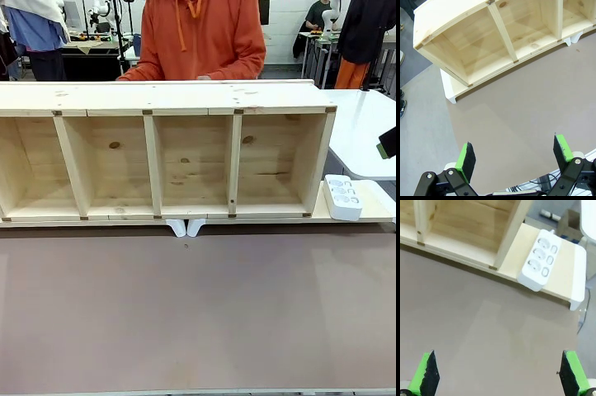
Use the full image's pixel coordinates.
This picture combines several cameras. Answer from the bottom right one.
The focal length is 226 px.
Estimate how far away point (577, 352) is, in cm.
159.5
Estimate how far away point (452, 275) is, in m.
0.588
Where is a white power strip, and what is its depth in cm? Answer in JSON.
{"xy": [543, 258], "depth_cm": 56.0}
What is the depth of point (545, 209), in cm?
216.8
